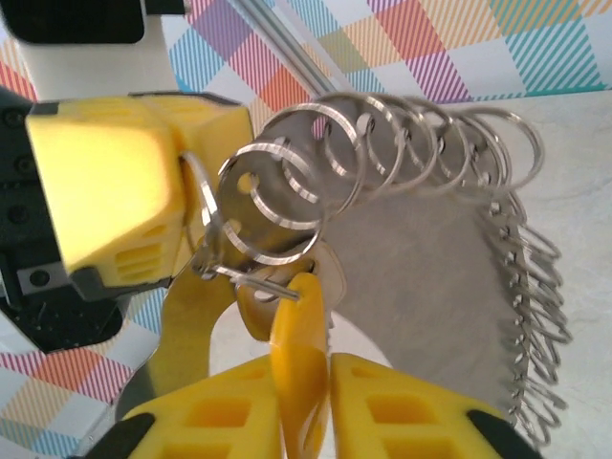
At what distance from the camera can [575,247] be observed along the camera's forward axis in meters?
0.332

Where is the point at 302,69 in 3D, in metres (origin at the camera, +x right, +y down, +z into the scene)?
(0.003, -0.343, 0.794)

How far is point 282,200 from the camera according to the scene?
8.5cm

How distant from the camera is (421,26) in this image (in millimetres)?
523

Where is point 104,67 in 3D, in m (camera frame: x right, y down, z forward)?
(-0.070, -0.059, 0.133)

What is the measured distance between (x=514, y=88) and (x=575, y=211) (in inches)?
9.36

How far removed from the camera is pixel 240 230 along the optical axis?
3.07 inches

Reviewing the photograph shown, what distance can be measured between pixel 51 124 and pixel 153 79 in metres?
0.081

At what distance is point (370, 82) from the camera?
0.718m

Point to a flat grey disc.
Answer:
[430, 277]

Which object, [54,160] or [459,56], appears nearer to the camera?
[54,160]

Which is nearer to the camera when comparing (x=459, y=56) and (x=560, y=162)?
(x=560, y=162)

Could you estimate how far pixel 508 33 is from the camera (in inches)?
17.68

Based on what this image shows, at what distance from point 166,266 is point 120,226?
1.8cm

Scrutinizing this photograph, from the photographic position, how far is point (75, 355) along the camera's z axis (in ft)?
2.373

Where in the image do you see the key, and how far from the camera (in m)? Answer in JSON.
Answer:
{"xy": [298, 354], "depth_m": 0.073}

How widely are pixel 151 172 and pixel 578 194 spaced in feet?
1.361

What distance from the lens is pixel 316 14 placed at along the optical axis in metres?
0.651

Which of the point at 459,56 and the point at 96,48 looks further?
the point at 459,56
